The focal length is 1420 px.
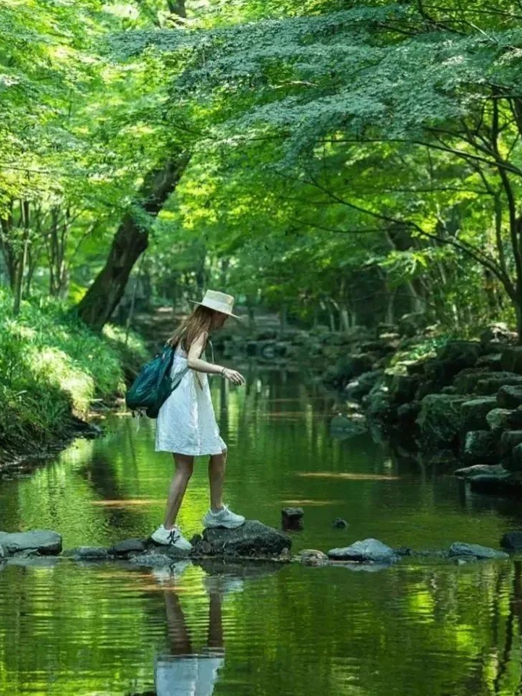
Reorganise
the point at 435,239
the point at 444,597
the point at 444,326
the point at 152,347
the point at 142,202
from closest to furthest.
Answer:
the point at 444,597, the point at 435,239, the point at 142,202, the point at 444,326, the point at 152,347

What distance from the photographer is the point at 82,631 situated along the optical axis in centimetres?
717

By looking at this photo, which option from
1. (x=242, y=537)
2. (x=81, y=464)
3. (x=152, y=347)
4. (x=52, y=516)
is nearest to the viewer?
(x=242, y=537)

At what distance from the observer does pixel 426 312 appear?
3843cm

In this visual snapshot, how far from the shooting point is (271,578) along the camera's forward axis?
29.7 feet

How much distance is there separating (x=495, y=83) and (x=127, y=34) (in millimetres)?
4337

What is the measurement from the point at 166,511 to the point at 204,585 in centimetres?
171

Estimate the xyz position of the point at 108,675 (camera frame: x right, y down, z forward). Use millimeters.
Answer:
(-669, 1434, 6230)

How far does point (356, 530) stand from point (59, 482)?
4404 millimetres

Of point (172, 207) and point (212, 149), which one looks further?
point (172, 207)

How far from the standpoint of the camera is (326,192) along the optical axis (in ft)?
70.5

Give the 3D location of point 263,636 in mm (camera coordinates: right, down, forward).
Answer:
(14, 1450, 7169)

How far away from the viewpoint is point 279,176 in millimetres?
19340

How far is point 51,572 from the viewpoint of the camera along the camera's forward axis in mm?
9183

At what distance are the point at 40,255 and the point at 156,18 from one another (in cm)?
985

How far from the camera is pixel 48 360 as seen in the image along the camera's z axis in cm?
2308

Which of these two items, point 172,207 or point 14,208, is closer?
point 14,208

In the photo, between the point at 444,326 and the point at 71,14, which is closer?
the point at 71,14

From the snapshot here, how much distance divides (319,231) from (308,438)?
33.4ft

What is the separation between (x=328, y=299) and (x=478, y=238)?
22.9 metres

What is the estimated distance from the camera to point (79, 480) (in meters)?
15.2

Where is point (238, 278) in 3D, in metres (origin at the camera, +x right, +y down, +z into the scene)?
(-0.79, -2.43, 50.14)

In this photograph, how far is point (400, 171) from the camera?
2394 cm
